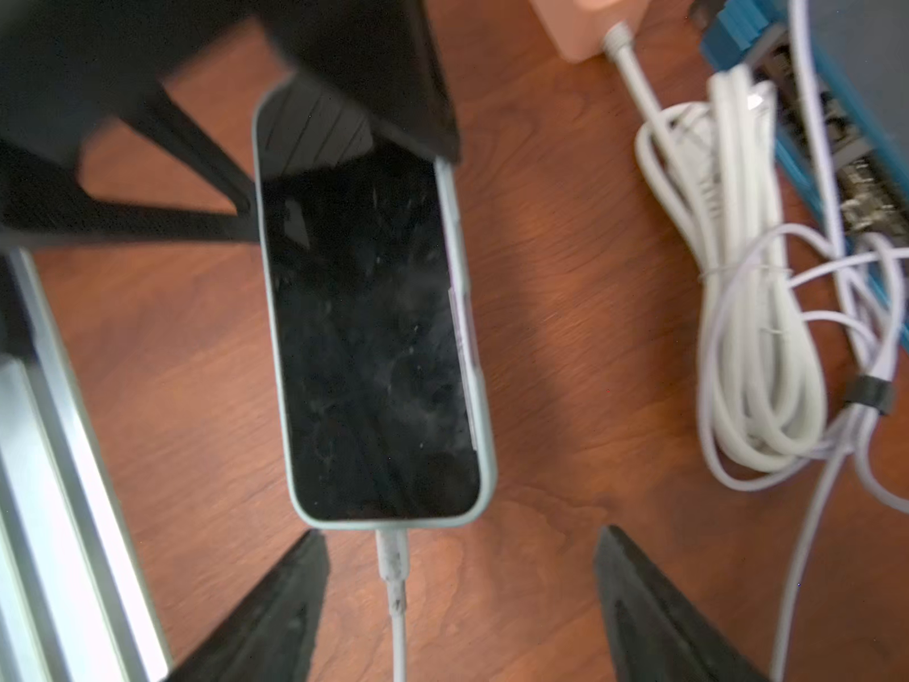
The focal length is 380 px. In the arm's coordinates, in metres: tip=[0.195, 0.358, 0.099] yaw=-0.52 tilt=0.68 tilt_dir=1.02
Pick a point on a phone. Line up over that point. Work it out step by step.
Phone: at (382, 391)
Where the gripper would land: (465, 494)
Gap right in the image ≈ -0.027 m
Gap up in the image ≈ 0.039 m
Image right, in the arm's axes = (cos(yaw), sin(yaw)) = (cos(-0.52), sin(-0.52)) = (0.868, -0.497)
Image up, in the arm's axes = (-sin(yaw), cos(yaw)) = (0.497, 0.868)
Move = gap right × image right + gap up × image up = -0.027 × (0.868, -0.497) + 0.039 × (0.497, 0.868) = (-0.004, 0.047) m
Goal = tip + move = (0.195, 0.358) + (-0.004, 0.047) = (0.191, 0.405) m
Length of the move = √((-0.004)² + 0.047²) = 0.047 m
Already lined up (within 0.02 m)? 0.047 ≥ 0.02, so no
